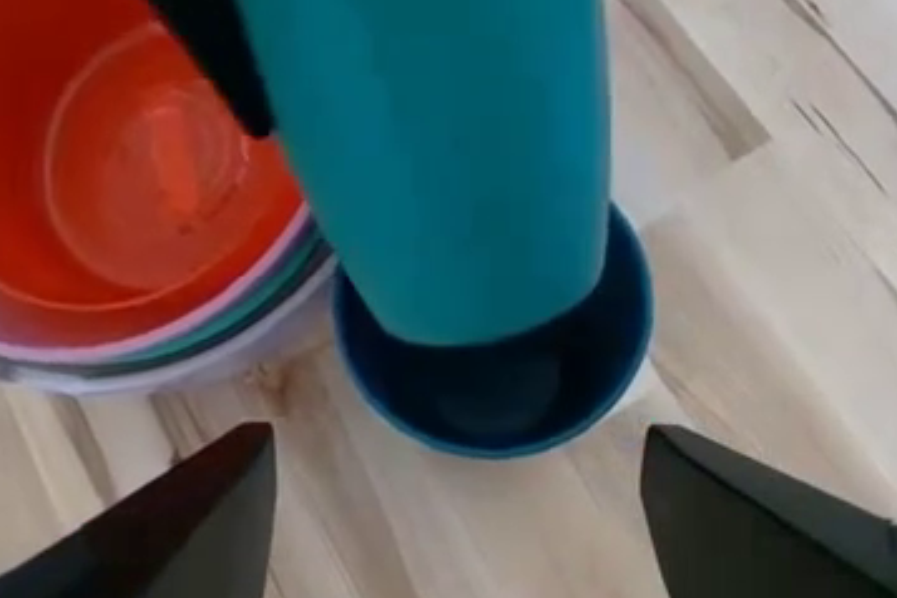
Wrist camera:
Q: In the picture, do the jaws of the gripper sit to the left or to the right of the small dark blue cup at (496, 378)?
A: Left
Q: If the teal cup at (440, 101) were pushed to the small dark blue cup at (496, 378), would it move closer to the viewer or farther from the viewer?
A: Farther
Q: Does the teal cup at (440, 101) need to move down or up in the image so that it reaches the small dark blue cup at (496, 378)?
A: Down
